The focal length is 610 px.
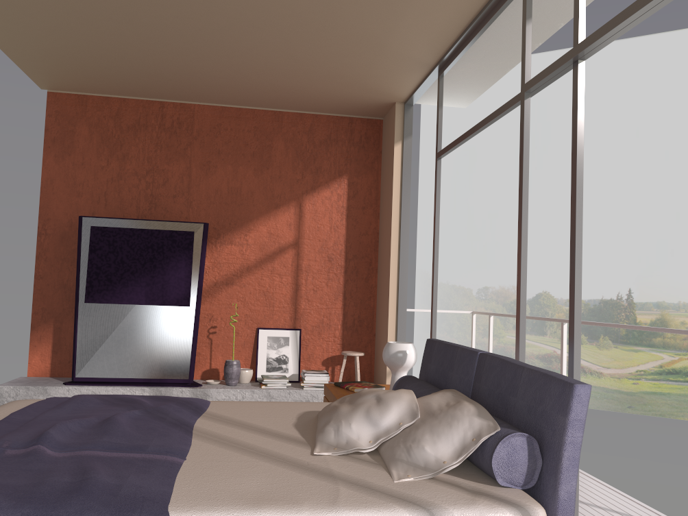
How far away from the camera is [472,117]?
77.2ft

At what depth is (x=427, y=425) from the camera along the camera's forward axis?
7.61 feet

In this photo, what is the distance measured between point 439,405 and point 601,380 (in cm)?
2020

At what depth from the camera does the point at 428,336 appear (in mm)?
23808

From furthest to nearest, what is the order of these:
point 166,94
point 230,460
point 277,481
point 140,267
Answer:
point 166,94 > point 140,267 > point 230,460 > point 277,481

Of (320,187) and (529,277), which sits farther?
(529,277)

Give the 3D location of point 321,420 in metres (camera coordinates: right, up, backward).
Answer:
(-0.10, -0.72, -2.71)

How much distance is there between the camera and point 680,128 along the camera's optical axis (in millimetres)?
19878

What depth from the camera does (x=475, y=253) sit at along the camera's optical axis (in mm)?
23093

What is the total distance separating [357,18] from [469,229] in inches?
770

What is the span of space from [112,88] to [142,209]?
1.23m

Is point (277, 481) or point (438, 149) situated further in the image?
point (438, 149)

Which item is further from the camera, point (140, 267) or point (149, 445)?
point (140, 267)

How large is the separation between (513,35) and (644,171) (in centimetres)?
1814

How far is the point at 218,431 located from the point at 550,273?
2052 centimetres

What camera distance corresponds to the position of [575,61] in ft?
9.70

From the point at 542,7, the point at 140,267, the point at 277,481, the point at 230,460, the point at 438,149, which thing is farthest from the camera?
the point at 140,267

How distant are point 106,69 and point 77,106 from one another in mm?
899

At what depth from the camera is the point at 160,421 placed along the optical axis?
2.76 metres

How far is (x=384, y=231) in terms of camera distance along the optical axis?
6343mm

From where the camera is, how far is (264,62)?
5.19m

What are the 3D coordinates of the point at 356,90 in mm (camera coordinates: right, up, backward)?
(122, 1606, -5833)

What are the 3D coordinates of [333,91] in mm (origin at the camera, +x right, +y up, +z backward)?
(-103, 1612, -5880)
